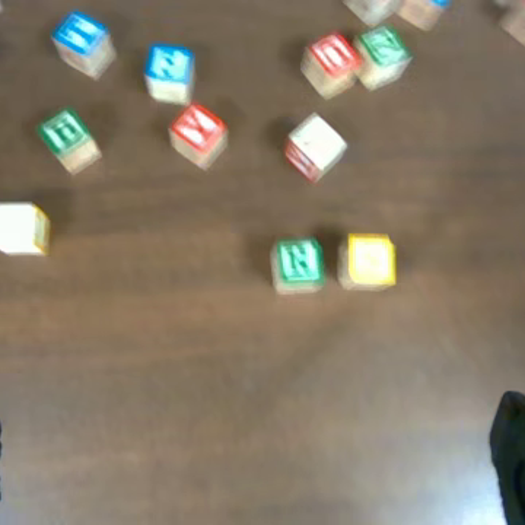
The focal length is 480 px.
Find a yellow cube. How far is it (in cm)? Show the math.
Position in the image: (368, 250)
Endpoints: (340, 261), (394, 261)
Apparent size = 394 - 340 = 54 px
Actual size ≈ 3.8 cm
Depth = focal length · actual size / apparent size = 480 · 3.8 / 54 = 33.8 cm
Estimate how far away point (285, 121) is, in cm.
39.2
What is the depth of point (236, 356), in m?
0.348
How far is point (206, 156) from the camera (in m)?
0.370
